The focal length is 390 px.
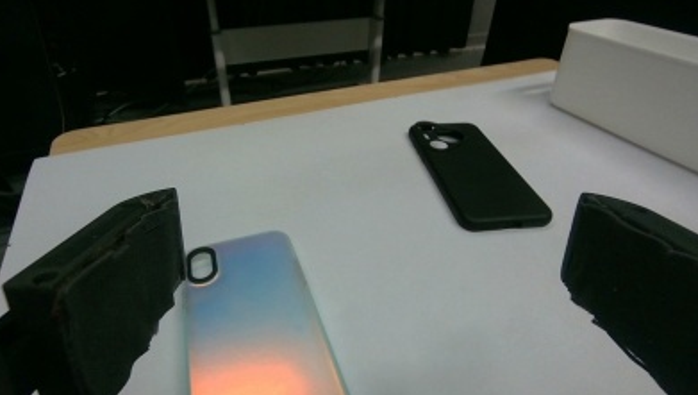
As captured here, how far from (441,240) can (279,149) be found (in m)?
0.186

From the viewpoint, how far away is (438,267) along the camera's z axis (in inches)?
10.66

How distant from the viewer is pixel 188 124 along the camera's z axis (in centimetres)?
45.3

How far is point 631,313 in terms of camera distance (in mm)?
75

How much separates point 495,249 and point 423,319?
8.8 centimetres

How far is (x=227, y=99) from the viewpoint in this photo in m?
1.703

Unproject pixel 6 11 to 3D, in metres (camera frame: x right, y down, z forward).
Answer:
(-0.909, -0.493, 0.987)

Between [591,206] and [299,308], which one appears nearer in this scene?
[591,206]

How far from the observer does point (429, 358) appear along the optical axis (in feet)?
0.711

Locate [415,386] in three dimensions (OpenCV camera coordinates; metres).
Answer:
(0.034, 0.098, 0.203)

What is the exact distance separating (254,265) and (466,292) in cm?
13.9

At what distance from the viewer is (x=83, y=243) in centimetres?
6.4

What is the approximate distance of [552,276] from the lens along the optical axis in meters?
0.269

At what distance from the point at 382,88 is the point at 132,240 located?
1.773 ft

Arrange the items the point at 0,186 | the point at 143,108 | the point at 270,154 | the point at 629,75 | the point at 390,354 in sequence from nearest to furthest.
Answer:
the point at 390,354 → the point at 270,154 → the point at 629,75 → the point at 0,186 → the point at 143,108

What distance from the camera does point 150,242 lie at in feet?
0.248

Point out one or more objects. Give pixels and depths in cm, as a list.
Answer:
- case (257, 329): 21.7 cm

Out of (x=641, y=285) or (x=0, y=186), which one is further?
(x=0, y=186)
